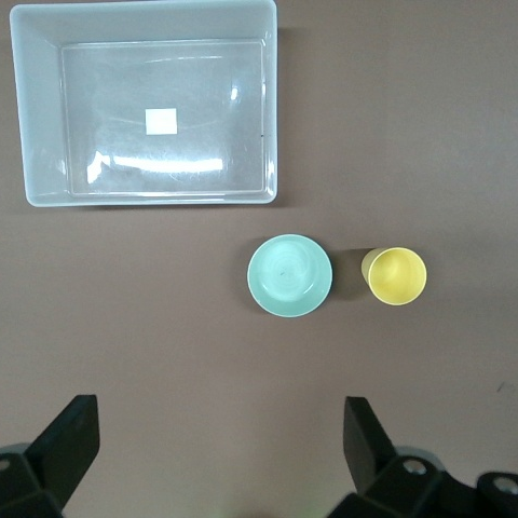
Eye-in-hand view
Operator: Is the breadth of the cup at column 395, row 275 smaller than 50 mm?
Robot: No
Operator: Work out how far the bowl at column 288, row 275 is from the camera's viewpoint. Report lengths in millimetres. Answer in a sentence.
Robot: In camera coordinates, the bowl at column 288, row 275 has a depth of 626 mm.
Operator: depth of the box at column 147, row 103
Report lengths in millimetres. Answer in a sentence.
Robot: The box at column 147, row 103 sits 604 mm from the camera.
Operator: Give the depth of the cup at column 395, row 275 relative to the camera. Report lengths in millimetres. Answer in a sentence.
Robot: Relative to the camera, the cup at column 395, row 275 sits at a depth of 600 mm.
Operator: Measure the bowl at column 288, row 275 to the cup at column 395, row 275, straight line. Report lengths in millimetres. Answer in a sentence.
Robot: A straight line from the bowl at column 288, row 275 to the cup at column 395, row 275 would be 153 mm long.
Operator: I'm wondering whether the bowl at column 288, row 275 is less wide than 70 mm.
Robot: No
